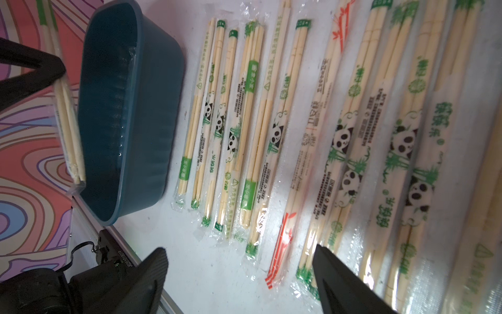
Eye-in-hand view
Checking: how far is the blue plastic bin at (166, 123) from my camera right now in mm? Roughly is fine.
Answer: 225 mm
